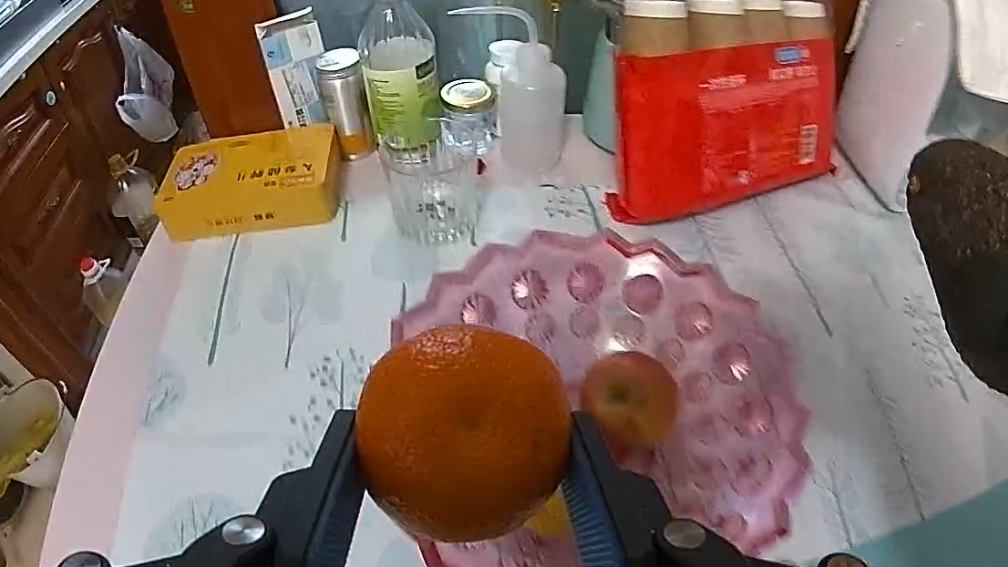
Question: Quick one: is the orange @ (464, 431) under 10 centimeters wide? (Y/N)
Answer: Y

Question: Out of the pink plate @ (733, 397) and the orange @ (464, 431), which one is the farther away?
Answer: It's the pink plate.

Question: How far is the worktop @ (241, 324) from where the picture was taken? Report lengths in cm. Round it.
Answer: Approximately 45 centimeters.

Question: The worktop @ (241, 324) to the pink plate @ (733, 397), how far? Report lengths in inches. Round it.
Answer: About 15 inches apart.

